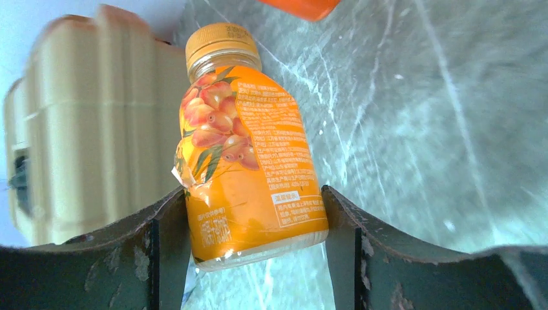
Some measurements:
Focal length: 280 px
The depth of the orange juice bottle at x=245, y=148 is 0.11m.
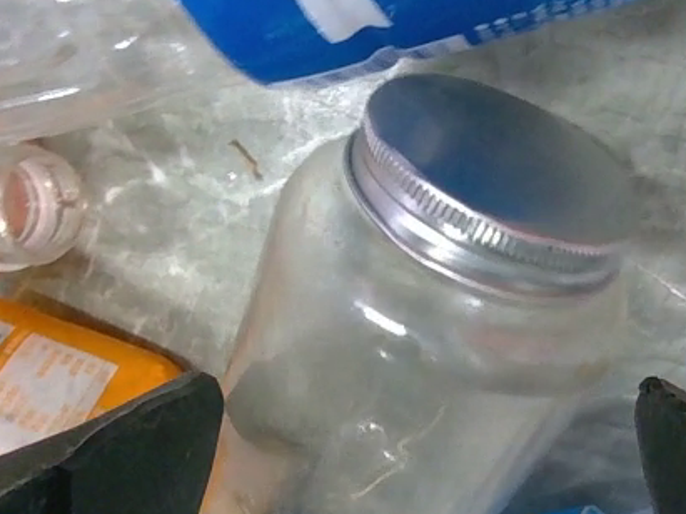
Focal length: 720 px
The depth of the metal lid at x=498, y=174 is 0.12m.
